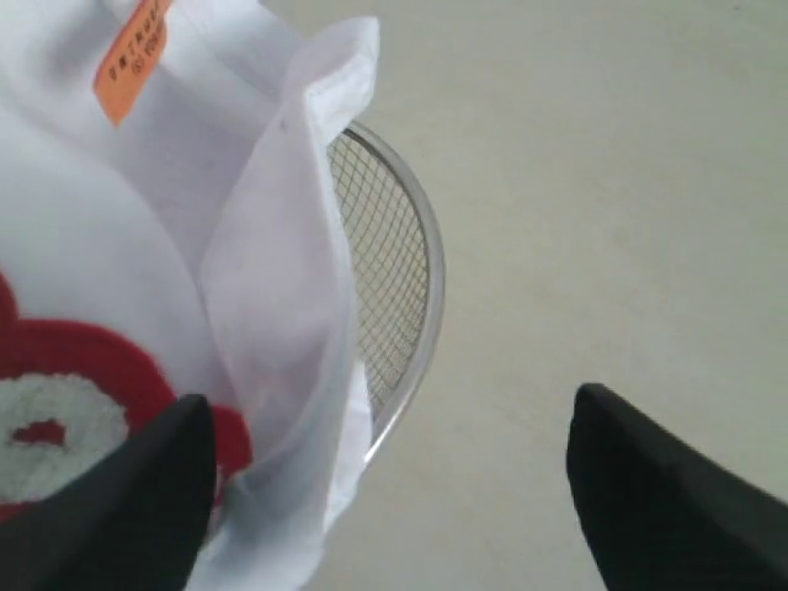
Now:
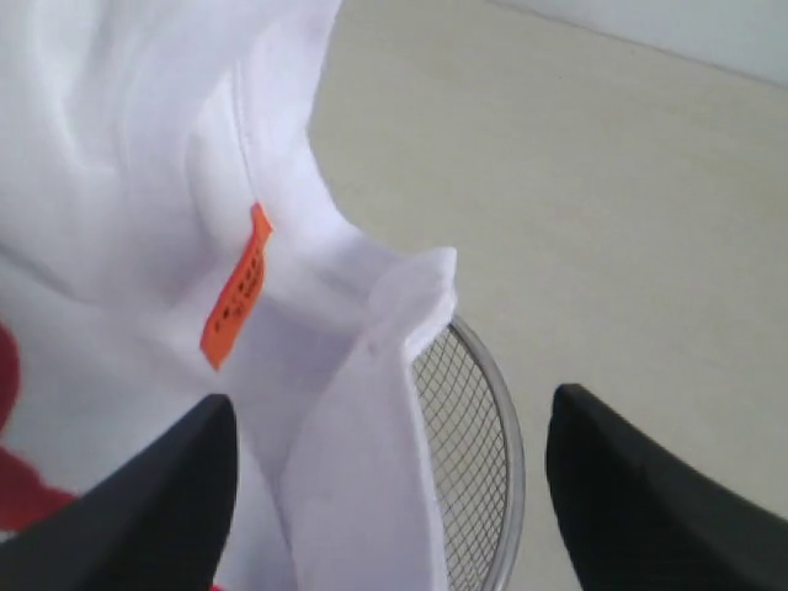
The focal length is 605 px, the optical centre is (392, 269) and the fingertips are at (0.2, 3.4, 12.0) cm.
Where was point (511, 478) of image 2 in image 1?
[432, 277]
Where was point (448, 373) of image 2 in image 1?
[371, 199]
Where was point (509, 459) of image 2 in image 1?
[429, 264]
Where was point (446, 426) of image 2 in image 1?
[371, 248]
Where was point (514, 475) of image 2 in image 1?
[434, 274]
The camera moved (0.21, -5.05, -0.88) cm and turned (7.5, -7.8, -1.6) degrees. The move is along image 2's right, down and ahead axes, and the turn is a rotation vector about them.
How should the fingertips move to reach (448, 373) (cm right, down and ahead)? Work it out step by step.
Match in image 1: (371, 199)
Lens distortion: small
Without the rotation = (371, 199) rotated by (-7.5, 7.8, 1.6) degrees = (454, 279)
Parallax in y = 279 - 373 = -94 px
Pixels from centre = 279 - 269 = 10 px
Depth = (focal length * move down - pixels from centre * move ahead) / parallax = (605 * (-5.05) - 10 * (-0.88)) / (-94) = (-3055.25 - (-8.8)) / (-94) = -3046.45 / (-94) = 32.4 cm
Right of the camera = (x - centre x) * depth / focal length = (448 - 392) * 32.4 / 605 = 3.0 cm
Down from the camera = (y - centre y) * depth / focal length = (373 - 269) * 32.4 / 605 = 5.6 cm
Offset = (right, down, depth) - fingertips = (3.0, 5.6, 32.4) - (0.2, 3.4, 12.0) = (2.8, 2.2, 20.4) cm
Is that point where the fingertips would close? no
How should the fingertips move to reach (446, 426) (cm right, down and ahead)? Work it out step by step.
Match in image 1: (371, 248)
Lens distortion: small
Without the rotation = (371, 248) rotated by (-7.5, 7.8, 1.6) degrees = (453, 328)
Parallax in y = 328 - 426 = -98 px
Pixels from centre = 328 - 269 = 59 px
Depth = (focal length * move down - pixels from centre * move ahead) / parallax = (605 * (-5.05) - 59 * (-0.88)) / (-98) = (-3055.25 - (-51.92)) / (-98) = -3003.33 / (-98) = 30.6 cm
Right of the camera = (x - centre x) * depth / focal length = (446 - 392) * 30.6 / 605 = 2.7 cm
Down from the camera = (y - centre y) * depth / focal length = (426 - 269) * 30.6 / 605 = 7.9 cm
Offset = (right, down, depth) - fingertips = (2.7, 7.9, 30.6) - (0.2, 3.4, 12.0) = (2.5, 4.5, 18.6) cm
Is that point where the fingertips would close? no
